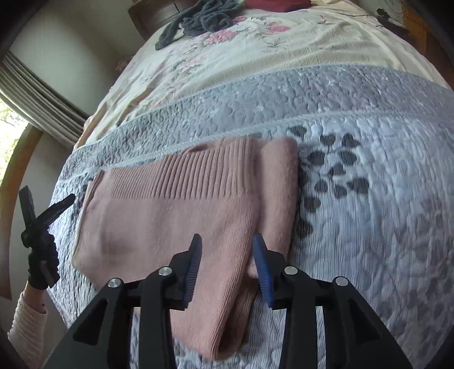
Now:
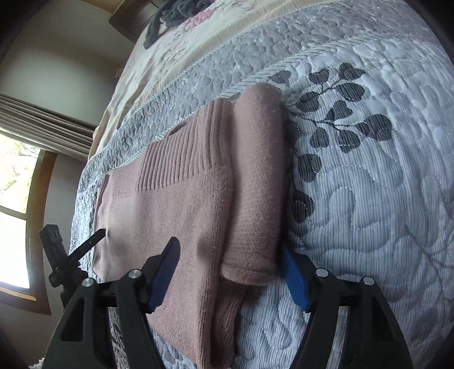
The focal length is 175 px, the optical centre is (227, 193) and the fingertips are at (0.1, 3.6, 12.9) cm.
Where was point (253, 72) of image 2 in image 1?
[275, 118]
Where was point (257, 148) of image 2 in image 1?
[281, 187]
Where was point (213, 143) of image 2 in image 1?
[246, 175]
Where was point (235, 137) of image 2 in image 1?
[262, 174]
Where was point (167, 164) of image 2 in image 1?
[191, 179]
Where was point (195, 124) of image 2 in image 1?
[224, 152]
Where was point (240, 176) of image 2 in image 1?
[267, 205]
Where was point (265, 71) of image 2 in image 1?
[285, 121]
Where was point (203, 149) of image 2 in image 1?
[237, 178]
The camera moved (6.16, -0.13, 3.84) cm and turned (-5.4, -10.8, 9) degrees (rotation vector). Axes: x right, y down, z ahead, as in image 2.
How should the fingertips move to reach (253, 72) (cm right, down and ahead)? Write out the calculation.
Match in image 1: (275, 118)
Lens distortion: large, but it mostly cancels out here
Corrected for the turn = (275, 118) rotated by (5.4, 10.8, -9) degrees = (301, 81)
Shift in x = 301 − 253 = 48 px
Pixels from centre = 301 − 227 = 74 px
Depth = (focal length × move right − pixels from centre × move ahead) ÷ shift = (175 × 6.16 − 74 × 3.84) ÷ 48 = (1078 − 284.16) ÷ 48 = 793.84 ÷ 48 = 16.5 cm
Right of the camera ≈ 3.1 cm
Down from the camera ≈ -13.9 cm
Offset = (right, down, depth) − fingertips = (3.1, -13.9, 16.5) − (0.1, 3.6, 12.9) = (3.0, -17.5, 3.6) cm
Between the fingers? no
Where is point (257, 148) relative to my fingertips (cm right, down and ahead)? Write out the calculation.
Match in image 1: (281, 187)
Lens distortion: small
Corrected for the turn = (281, 187) rotated by (5.4, 10.8, -9) degrees = (317, 157)
Shift in x = 317 − 257 = 60 px
Pixels from centre = 317 − 227 = 90 px
Depth = (focal length × move right − pixels from centre × move ahead) ÷ shift = (175 × 6.16 − 90 × 3.84) ÷ 60 = (1078 − 345.6) ÷ 60 = 732.4 ÷ 60 = 12.2 cm
Right of the camera ≈ 2.2 cm
Down from the camera ≈ -3.3 cm
Offset = (right, down, depth) − fingertips = (2.2, -3.3, 12.2) − (0.1, 3.6, 12.9) = (2.1, -6.9, -0.7) cm
Between the fingers? no
